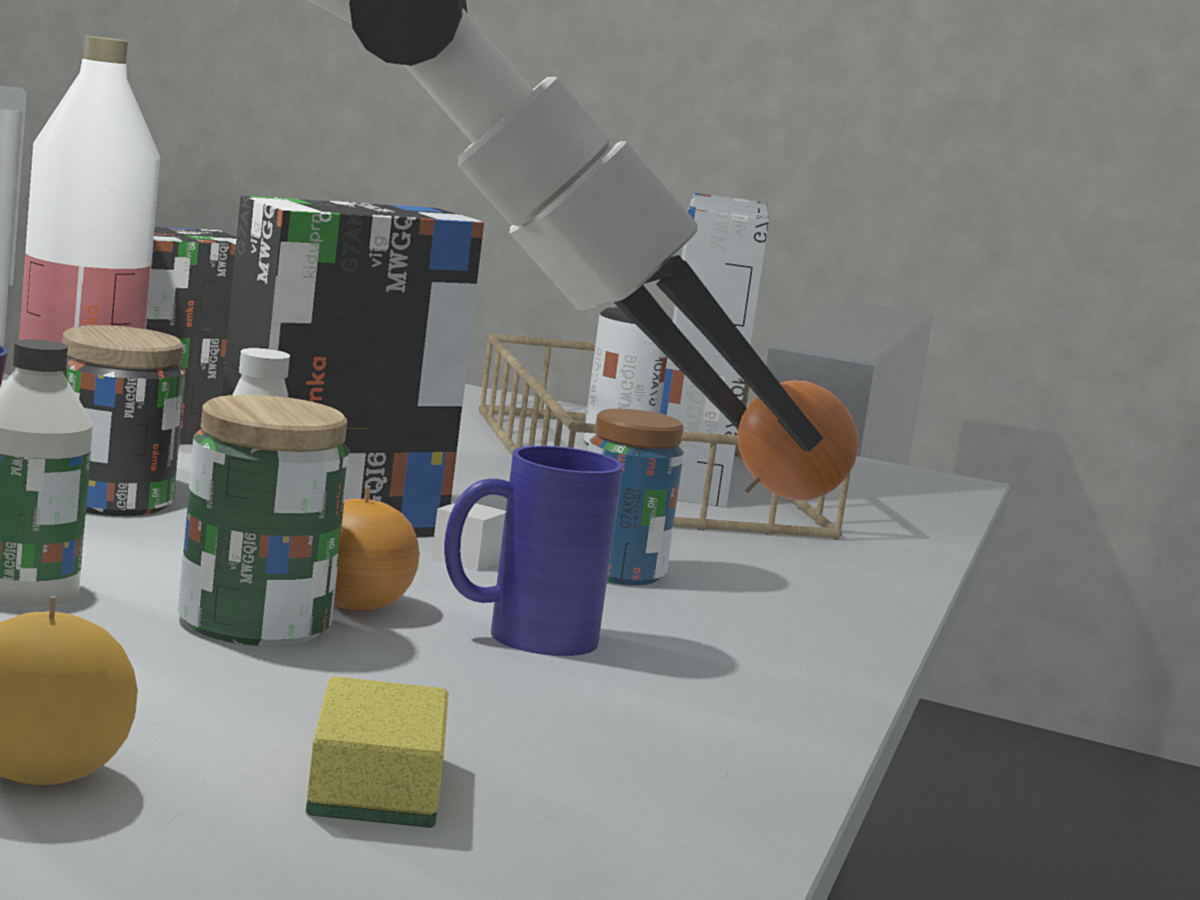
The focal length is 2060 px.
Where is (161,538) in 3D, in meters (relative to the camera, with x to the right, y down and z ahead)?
(-0.289, 0.058, 1.356)

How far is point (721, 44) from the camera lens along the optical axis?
3.425m

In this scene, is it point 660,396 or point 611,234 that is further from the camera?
point 660,396

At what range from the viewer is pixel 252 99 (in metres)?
3.778

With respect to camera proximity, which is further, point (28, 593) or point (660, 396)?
point (660, 396)

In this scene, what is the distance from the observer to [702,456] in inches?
64.88

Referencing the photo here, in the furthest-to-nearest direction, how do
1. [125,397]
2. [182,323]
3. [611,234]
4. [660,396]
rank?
[660,396], [182,323], [125,397], [611,234]

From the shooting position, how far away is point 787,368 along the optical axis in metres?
2.201

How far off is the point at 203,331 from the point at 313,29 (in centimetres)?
221.4

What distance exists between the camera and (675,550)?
150.2 centimetres

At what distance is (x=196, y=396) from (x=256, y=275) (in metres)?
0.290

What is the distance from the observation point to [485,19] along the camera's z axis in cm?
358.0

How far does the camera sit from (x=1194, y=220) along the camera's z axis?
3.180 meters

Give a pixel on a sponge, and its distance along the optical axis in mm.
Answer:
(378, 752), 936 mm

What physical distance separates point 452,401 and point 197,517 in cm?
30.4

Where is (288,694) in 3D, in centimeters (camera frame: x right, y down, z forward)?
(-16.6, 13.0, 109.6)

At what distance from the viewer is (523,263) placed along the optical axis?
3620 mm

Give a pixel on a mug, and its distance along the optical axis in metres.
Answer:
[546,548], 1.207 metres

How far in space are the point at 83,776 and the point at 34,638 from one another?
0.227ft
